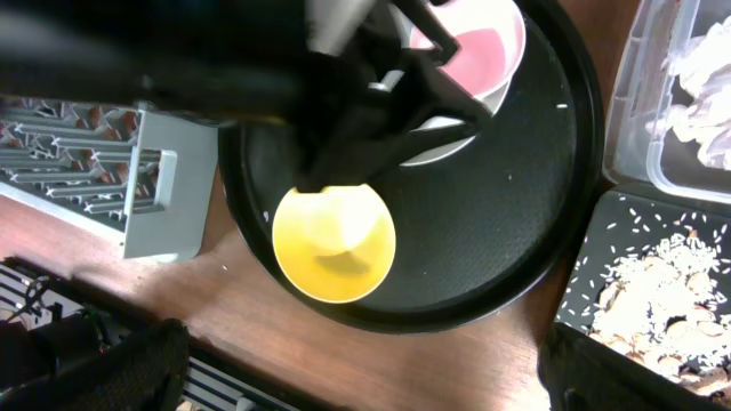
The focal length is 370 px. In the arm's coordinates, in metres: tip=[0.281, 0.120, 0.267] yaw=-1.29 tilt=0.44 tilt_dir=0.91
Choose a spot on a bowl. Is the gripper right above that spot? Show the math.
Bowl: at (334, 242)
Going straight down, the gripper lands at: (440, 220)
Gap right in the image: about -0.109 m
Gap up in the image: about -0.027 m
Image right, in the arm's axes = (cos(yaw), sin(yaw)) = (cos(-1.29), sin(-1.29)) = (0.277, -0.961)
Image up, in the arm's axes = (-sin(yaw), cos(yaw)) = (0.961, 0.277)
Move = gap right * image right + gap up * image up = -0.109 * (0.277, -0.961) + (-0.027) * (0.961, 0.277) = (-0.056, 0.097) m
Goal = tip + move = (0.281, 0.120) + (-0.056, 0.097) = (0.225, 0.217) m
Distance to move = sqrt((-0.056)^2 + 0.097^2) = 0.112 m
Lined up (within 0.02 m)? 0.112 >= 0.02, so no
